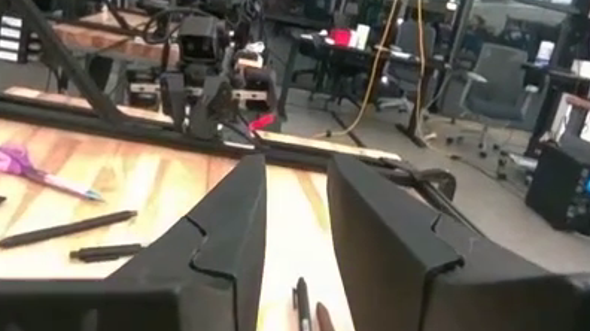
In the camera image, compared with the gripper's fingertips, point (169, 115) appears higher.
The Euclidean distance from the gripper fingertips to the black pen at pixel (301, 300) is 36.5 centimeters.
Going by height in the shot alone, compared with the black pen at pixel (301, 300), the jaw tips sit higher.
